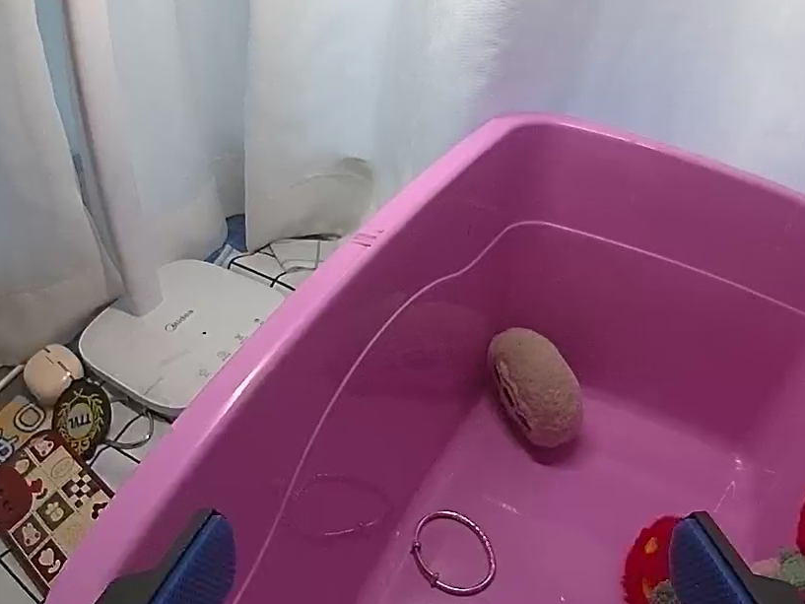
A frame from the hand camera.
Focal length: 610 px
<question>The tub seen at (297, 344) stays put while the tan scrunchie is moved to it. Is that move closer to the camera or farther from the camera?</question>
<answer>closer</answer>
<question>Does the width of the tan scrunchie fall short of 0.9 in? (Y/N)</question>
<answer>N</answer>
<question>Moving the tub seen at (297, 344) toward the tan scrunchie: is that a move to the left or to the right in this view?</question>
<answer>right</answer>
